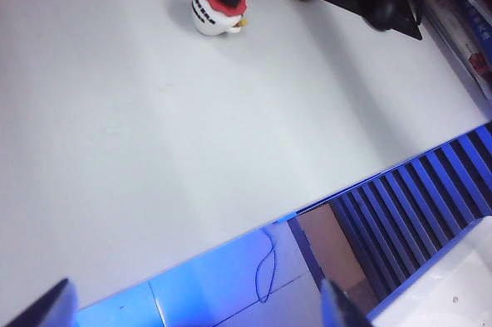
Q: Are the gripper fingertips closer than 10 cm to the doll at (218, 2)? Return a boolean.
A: False
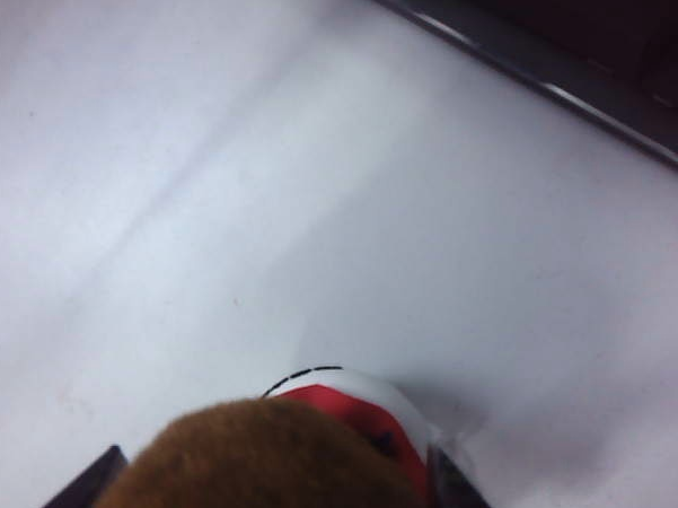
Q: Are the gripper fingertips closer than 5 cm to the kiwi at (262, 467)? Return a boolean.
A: True
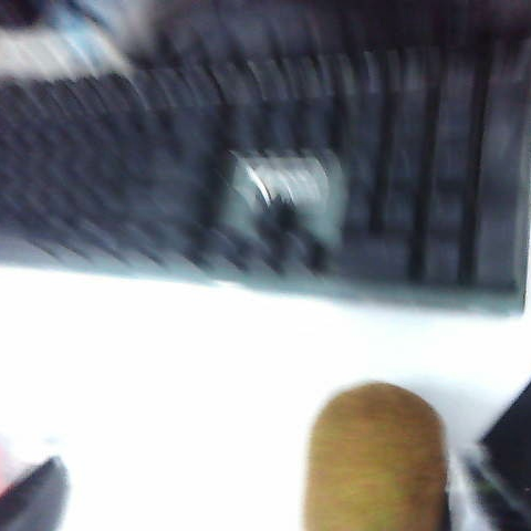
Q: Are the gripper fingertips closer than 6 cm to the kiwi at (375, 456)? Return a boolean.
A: False
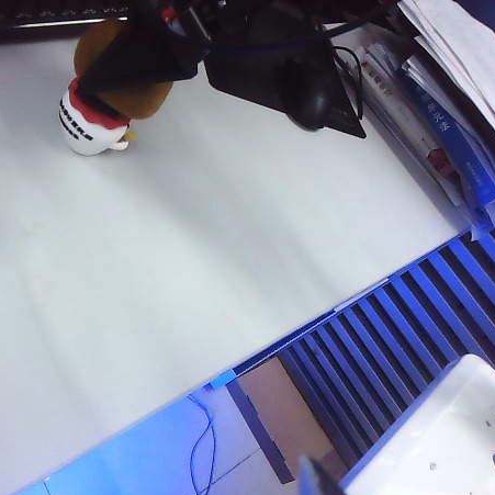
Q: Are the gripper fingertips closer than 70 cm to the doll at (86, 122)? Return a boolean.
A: True
